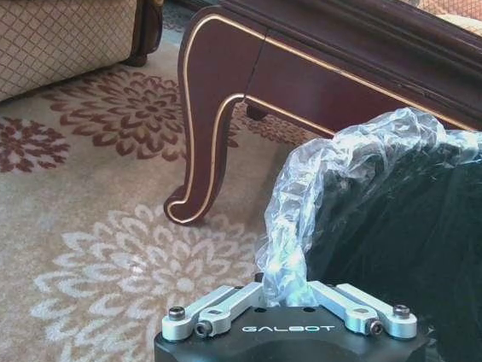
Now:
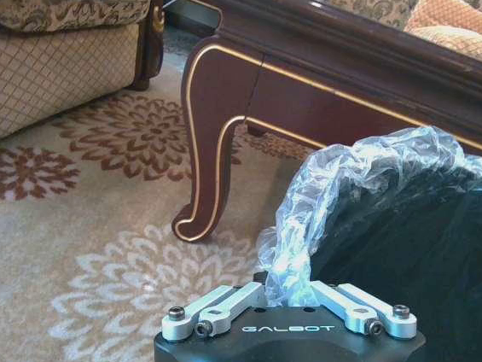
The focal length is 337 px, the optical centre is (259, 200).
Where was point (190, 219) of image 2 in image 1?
[183, 201]
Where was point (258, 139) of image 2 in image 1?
[256, 123]
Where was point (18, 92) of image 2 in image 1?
[5, 58]
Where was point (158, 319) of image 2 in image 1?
[145, 303]
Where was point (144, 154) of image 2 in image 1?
[138, 132]
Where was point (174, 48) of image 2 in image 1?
[174, 25]
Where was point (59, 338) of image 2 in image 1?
[40, 318]
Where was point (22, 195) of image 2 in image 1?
[8, 167]
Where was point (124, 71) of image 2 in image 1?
[120, 44]
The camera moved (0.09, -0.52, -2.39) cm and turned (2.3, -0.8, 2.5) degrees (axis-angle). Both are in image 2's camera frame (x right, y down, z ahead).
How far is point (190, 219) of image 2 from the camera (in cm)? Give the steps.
Same point in image 1: (183, 201)
Lens distortion: small
With the camera's turn undone = (183, 201) rotated by (-2.3, 0.8, -2.5) degrees = (188, 218)
Shift in x = 188 - 190 = -2 px, too small to triangulate
Depth ≈ 71.6 cm
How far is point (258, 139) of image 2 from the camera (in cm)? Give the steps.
Same point in image 1: (256, 123)
Lens distortion: small
With the camera's turn undone = (256, 123) rotated by (-2.3, 0.8, -2.5) degrees = (258, 137)
Shift in y = 137 - 139 = -2 px, too small to triangulate
Depth ≈ 131.3 cm
